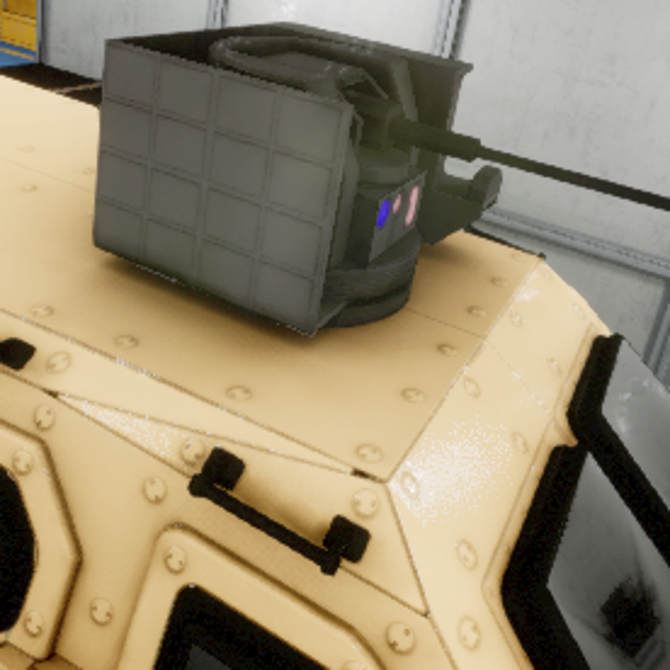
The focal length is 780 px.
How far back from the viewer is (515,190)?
5.59m

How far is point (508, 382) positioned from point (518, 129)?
3932mm

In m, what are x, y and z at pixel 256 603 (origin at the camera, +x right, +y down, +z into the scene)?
(-0.13, 0.43, 1.46)

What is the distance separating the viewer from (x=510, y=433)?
1797 mm

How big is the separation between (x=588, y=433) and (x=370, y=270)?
0.68 meters

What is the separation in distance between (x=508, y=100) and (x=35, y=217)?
405cm

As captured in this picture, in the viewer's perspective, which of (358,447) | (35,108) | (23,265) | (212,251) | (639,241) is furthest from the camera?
(639,241)

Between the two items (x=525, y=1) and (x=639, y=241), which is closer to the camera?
(x=525, y=1)

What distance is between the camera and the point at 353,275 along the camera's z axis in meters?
1.81

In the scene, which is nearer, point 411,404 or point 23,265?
point 411,404

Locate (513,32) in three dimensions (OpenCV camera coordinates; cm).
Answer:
(126, -212, 511)

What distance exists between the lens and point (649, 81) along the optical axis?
16.0 feet

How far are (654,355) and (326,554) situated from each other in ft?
15.8

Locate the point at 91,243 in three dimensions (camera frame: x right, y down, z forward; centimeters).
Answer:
(-64, -25, 205)

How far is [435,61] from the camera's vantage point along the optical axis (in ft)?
6.81

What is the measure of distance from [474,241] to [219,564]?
1.38m

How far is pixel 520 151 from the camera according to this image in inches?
215

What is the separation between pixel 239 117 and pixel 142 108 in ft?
0.86

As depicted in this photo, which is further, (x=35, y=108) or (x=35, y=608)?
(x=35, y=108)

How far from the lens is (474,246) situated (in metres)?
2.44

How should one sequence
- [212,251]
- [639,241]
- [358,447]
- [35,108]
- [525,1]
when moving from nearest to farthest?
[358,447] < [212,251] < [35,108] < [525,1] < [639,241]

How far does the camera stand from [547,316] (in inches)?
88.3

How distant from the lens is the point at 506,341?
2010mm
